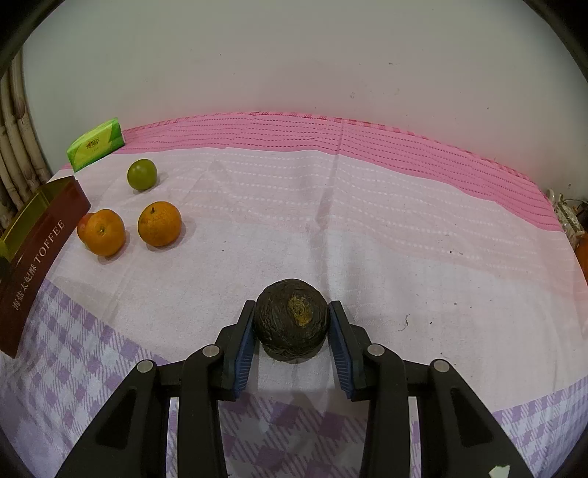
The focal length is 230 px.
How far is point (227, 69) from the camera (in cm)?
29.8
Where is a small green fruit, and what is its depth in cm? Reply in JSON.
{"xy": [142, 174], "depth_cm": 19.4}
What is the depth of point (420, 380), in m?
0.062
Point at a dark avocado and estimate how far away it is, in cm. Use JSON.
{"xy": [290, 318], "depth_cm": 9.7}
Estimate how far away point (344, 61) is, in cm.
25.9
